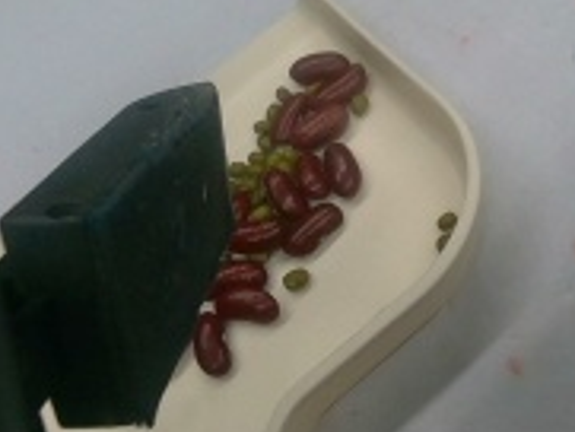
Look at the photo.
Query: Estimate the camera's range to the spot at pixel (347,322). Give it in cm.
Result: Depth: 15.7 cm.
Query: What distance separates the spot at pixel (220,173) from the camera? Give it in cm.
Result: About 10.7 cm.
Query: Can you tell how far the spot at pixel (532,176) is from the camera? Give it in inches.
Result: 6.0 in from the camera.
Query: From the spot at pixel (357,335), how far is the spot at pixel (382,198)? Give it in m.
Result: Around 0.039 m.
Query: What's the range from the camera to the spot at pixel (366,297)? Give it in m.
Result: Depth: 0.157 m.
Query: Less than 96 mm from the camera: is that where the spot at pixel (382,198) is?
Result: No
